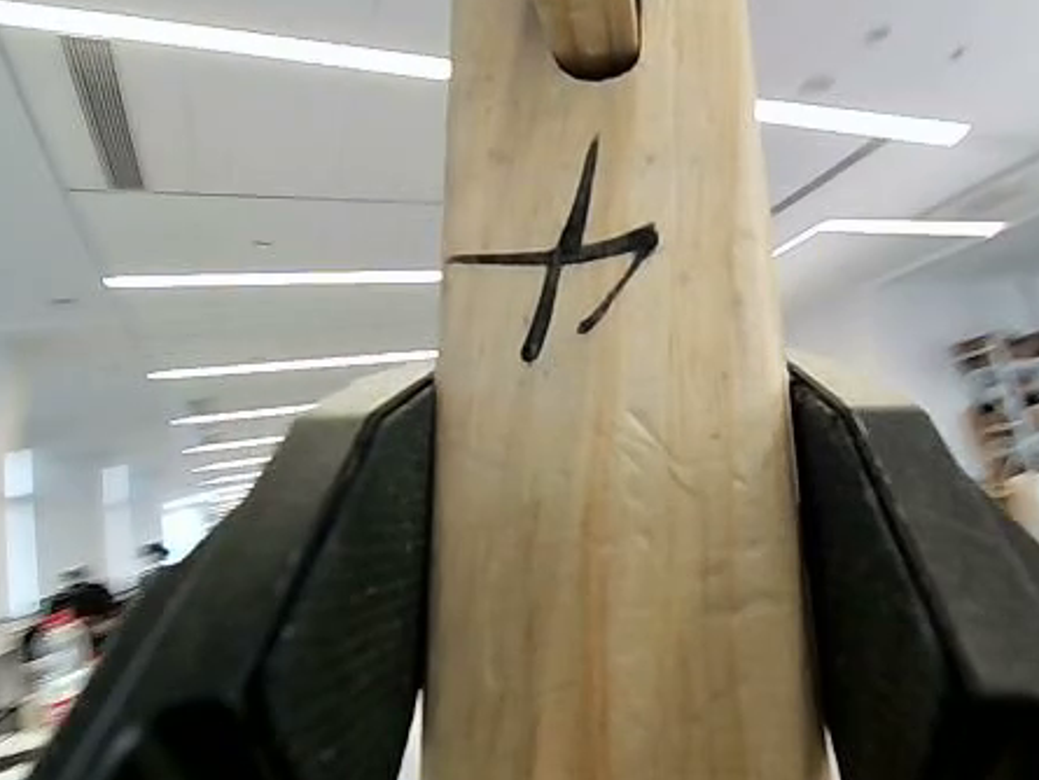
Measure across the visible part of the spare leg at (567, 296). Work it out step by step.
Real span ~ 4.2 cm
Opposite edges: (442, 296), (776, 296)
Apparent span = 776 - 442 = 334 px
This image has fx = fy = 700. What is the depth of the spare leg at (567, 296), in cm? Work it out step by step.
Depth = focal length * real span / apparent span = 700 * 4.2 / 334 = 8.8 cm
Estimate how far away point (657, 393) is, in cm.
8.1
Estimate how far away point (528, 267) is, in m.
0.09
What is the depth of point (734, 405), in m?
0.08
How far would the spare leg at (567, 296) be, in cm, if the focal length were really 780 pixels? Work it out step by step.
Depth = focal length * real span / apparent span = 780 * 4.2 / 334 = 9.8 cm
